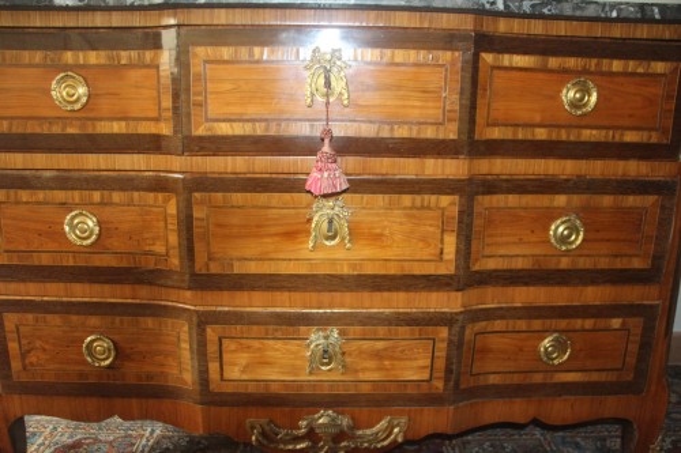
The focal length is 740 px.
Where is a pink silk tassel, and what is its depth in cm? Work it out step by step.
Position in the image: (326, 170)
Edge pixels: (324, 195), (327, 128)
Apparent size = √((327 − 324)² + (195 − 128)²) = 67 px
Real size ≈ 11.3 cm
Distance = focal length × real size ÷ apparent size = 740 × 11.3 ÷ 67 = 124.8 cm
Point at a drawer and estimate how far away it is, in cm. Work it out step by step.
Position in the image: (303, 95)
Edge pixels: (185, 79), (458, 93)
Apparent size = √((458 − 185)² + (93 − 79)²) = 273 px
Real size ≈ 47.2 cm
Distance = focal length × real size ÷ apparent size = 740 × 47.2 ÷ 273 = 127.9 cm
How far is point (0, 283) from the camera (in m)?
1.39
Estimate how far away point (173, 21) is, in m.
1.25
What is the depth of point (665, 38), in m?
1.30
